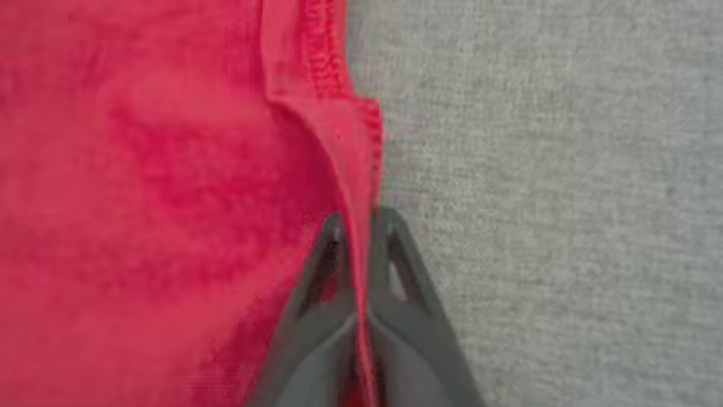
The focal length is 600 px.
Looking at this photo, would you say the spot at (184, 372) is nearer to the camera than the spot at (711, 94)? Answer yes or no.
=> yes
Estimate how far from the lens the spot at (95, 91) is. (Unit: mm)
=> 126 millimetres
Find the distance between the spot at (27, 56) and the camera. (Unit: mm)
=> 129 millimetres
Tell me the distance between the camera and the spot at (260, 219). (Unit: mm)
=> 113 millimetres
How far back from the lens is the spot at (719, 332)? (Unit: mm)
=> 104 millimetres
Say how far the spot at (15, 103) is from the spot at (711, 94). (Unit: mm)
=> 145 millimetres
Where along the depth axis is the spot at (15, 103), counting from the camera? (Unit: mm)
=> 125 millimetres
